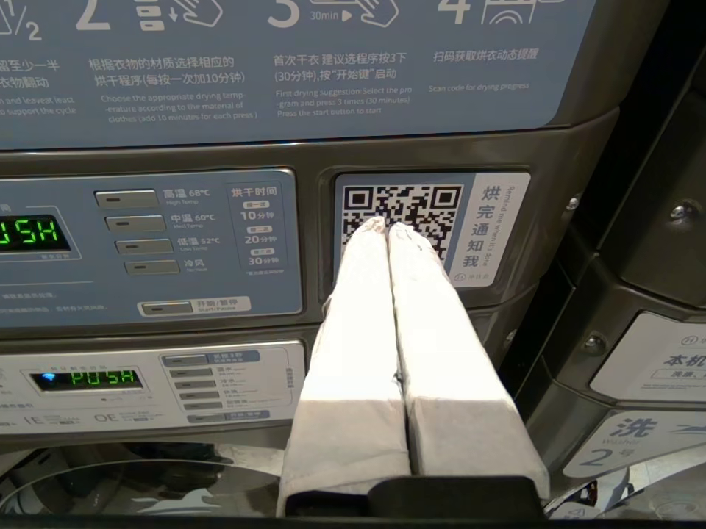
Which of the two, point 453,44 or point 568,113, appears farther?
point 568,113

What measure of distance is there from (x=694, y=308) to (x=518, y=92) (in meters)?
0.23

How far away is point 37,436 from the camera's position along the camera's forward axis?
1.221 ft

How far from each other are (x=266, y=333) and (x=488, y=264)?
145mm

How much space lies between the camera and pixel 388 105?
0.21m

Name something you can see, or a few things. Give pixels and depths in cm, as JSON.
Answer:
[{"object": "control panel", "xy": [85, 246], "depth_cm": 24.2}]

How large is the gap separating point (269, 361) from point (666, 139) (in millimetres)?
284

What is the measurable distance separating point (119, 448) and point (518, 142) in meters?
0.42

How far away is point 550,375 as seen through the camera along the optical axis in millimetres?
446

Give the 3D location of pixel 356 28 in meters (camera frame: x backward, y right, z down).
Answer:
(-0.184, 0.001, -0.090)

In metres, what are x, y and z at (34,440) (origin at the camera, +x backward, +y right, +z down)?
(-0.378, -0.256, 0.141)

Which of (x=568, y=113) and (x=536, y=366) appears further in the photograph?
(x=536, y=366)

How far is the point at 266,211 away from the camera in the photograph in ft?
0.79

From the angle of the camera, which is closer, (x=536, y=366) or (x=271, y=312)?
(x=271, y=312)

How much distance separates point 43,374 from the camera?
31.7 centimetres

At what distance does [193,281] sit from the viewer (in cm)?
26.7

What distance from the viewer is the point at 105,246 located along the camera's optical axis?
0.799 feet

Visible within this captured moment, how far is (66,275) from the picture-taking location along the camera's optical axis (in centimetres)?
25.5
